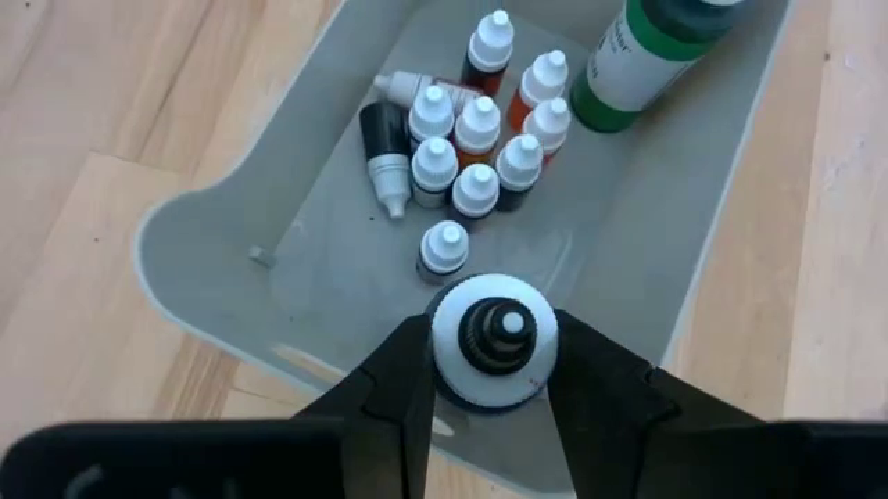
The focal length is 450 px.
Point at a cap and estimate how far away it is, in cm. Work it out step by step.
Location: (519, 160)
Endpoints: (519, 136), (519, 190)
Apparent size = 190 - 136 = 54 px
Real size ≈ 2.1 cm
Distance = focal length · real size / apparent size = 450 · 2.1 / 54 = 17.5 cm
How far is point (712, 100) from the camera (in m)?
0.158
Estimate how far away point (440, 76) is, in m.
0.208
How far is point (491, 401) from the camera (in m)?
0.090
